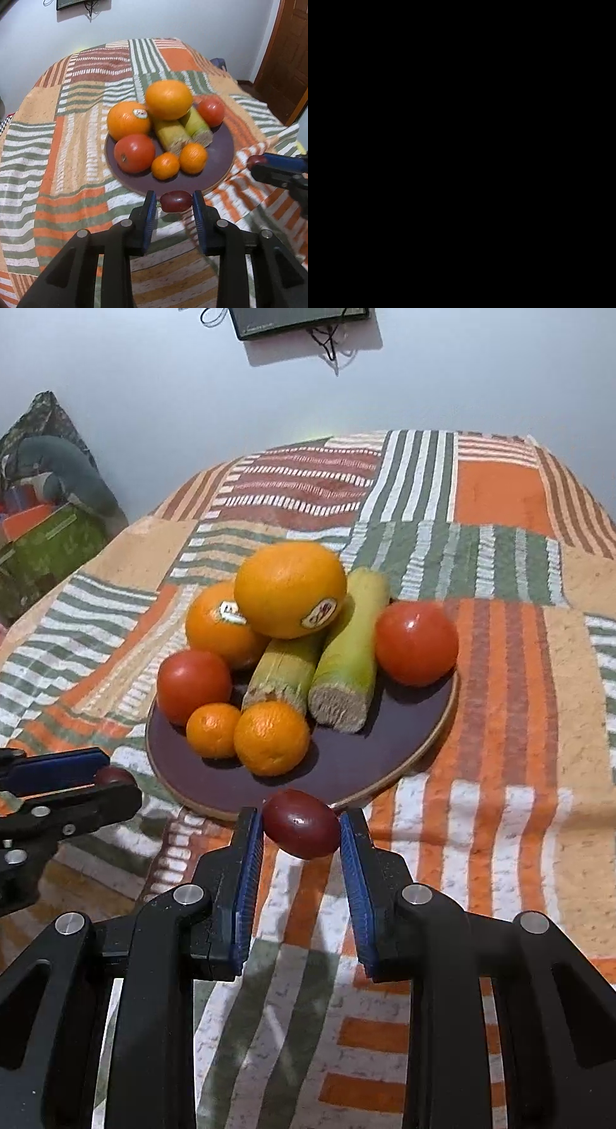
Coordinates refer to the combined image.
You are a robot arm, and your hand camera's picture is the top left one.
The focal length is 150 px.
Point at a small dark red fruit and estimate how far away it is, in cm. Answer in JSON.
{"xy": [176, 201], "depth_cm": 11.5}
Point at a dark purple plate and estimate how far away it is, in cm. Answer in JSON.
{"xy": [221, 155], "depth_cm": 20.7}
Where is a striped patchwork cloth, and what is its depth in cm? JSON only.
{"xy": [53, 170], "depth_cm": 18.1}
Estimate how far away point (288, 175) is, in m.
0.10
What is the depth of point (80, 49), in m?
0.74
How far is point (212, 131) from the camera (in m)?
0.24
